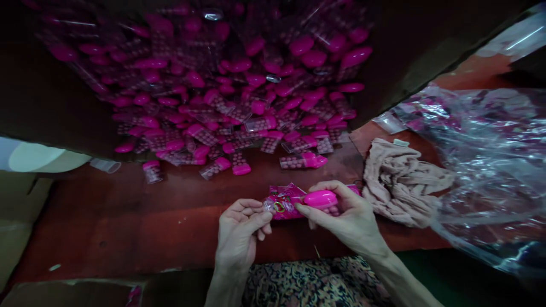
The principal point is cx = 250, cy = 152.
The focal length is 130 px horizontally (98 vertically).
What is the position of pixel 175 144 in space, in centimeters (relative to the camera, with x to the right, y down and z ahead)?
(-16.3, -2.2, 29.2)

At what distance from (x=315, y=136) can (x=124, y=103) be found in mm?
412

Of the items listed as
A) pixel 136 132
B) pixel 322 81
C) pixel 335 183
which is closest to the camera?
pixel 335 183

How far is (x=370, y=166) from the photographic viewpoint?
265 millimetres

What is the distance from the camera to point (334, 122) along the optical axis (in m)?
0.29

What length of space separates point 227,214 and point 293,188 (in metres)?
0.14

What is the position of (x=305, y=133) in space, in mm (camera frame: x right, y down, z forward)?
(126, -58, 307)

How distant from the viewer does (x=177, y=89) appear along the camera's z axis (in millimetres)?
285

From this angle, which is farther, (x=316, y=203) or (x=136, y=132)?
(x=136, y=132)

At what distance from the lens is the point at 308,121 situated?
0.28 meters

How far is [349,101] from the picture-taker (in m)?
0.27

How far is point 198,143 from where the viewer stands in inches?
12.07

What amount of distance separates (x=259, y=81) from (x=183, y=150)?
257mm

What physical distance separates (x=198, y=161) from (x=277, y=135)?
0.20 m

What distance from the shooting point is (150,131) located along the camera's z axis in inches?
11.98

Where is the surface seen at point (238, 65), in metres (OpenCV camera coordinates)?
(-0.024, -0.228, 0.265)

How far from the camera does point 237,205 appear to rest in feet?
0.73

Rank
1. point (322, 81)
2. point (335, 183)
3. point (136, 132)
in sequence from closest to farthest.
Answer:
point (335, 183)
point (322, 81)
point (136, 132)

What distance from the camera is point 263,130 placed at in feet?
0.98

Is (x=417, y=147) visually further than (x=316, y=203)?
Yes

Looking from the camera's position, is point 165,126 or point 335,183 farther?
point 165,126

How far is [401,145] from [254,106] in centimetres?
31.3

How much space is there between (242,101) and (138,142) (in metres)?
0.28
